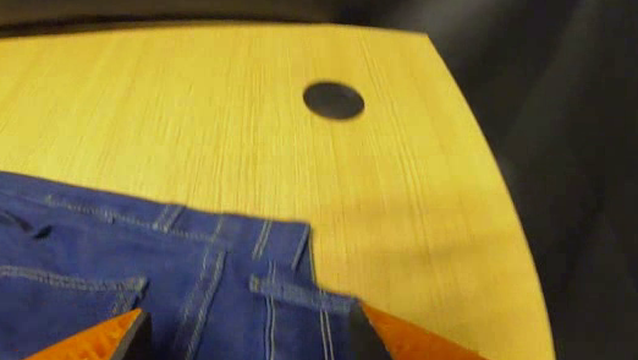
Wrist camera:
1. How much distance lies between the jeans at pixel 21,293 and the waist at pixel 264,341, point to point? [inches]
5.8
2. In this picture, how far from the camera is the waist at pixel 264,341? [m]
0.200
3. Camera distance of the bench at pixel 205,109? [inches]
12.5
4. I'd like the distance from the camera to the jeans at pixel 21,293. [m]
0.171
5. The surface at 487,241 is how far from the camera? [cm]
28.7
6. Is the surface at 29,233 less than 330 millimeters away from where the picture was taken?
yep
